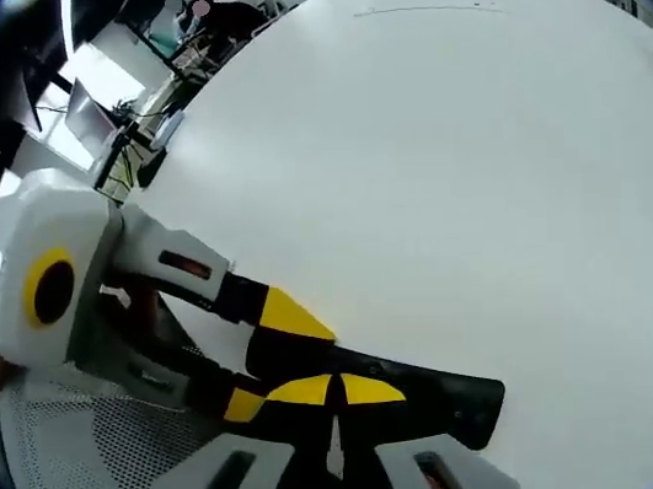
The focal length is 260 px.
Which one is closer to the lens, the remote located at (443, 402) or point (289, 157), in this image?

The remote located at (443, 402), I think.

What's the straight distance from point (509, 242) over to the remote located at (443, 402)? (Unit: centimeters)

roughly 9.3 centimetres

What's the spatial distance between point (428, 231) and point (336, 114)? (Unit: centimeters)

Somewhere around 15.4 centimetres.

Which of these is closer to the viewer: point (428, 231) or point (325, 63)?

Point (428, 231) is the nearer one.

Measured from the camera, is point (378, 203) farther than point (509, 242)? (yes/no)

yes

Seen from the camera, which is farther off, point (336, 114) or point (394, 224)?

I think point (336, 114).

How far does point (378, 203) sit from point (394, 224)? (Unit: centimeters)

2.0 centimetres or so.

